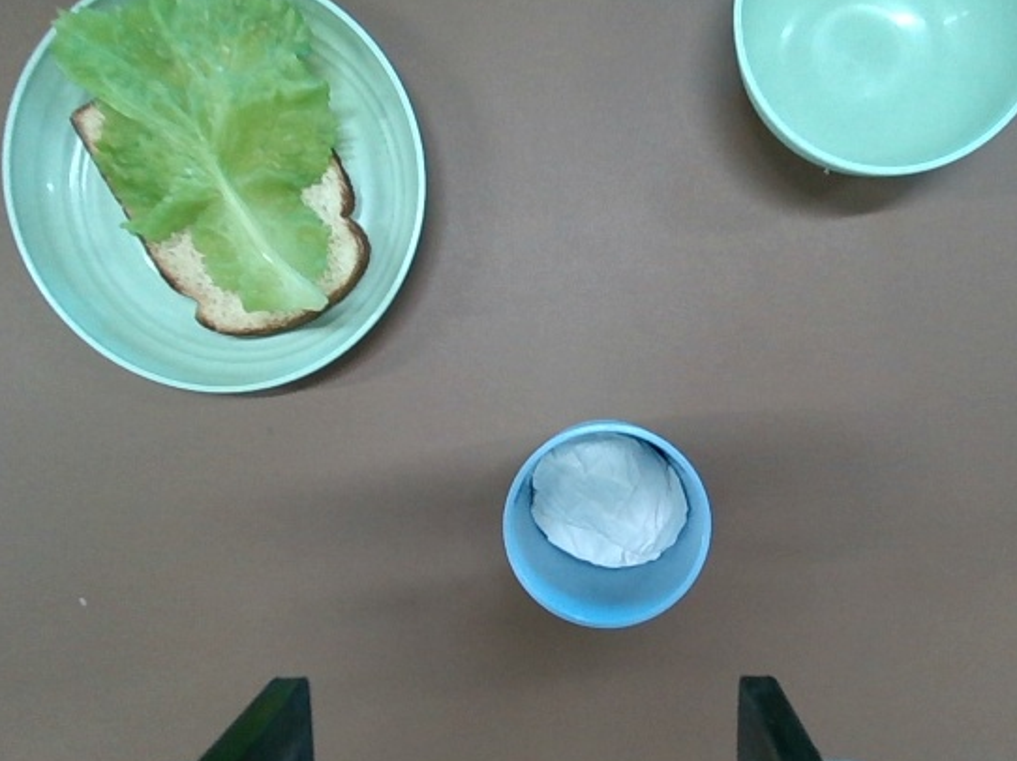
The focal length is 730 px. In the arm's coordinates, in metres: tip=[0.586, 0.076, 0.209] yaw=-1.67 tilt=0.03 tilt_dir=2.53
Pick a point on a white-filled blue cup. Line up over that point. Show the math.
White-filled blue cup: pixel (586, 593)
Spot straight below the gripper: (556, 510)
Error right in the image ≈ 0.013 m
Error up in the image ≈ -0.029 m
Image right, in the arm's axes = (cos(yaw), sin(yaw)) = (cos(-1.67), sin(-1.67)) = (-0.099, -0.995)
Image up, in the arm's axes = (-sin(yaw), cos(yaw)) = (0.995, -0.099)
Move = error right · image right + error up · image up = 0.013 · (-0.099, -0.995) + (-0.029) · (0.995, -0.099) = (-0.030, -0.010) m
Goal = tip + move = (0.586, 0.076) + (-0.030, -0.010) = (0.556, 0.066) m
Distance to move = √((-0.030)² + (-0.010)²) = 0.032 m
Lined up to begin with (within 0.02 m)? 0.032 ≥ 0.02, so no
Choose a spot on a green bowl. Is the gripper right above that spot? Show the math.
Green bowl: pixel (886, 68)
Spot straight below the gripper: (556, 510)
Error right in the image ≈ 0.160 m
Error up in the image ≈ 0.205 m
Image right, in the arm's axes = (cos(yaw), sin(yaw)) = (cos(-1.67), sin(-1.67)) = (-0.099, -0.995)
Image up, in the arm's axes = (-sin(yaw), cos(yaw)) = (0.995, -0.099)
Move = error right · image right + error up · image up = 0.160 · (-0.099, -0.995) + 0.205 · (0.995, -0.099) = (0.188, -0.179) m
Goal = tip + move = (0.586, 0.076) + (0.188, -0.179) = (0.774, -0.103) m
Distance to move = √(0.188² + (-0.179)²) = 0.260 m
Lined up (within 0.02 m)? 0.260 ≥ 0.02, so no
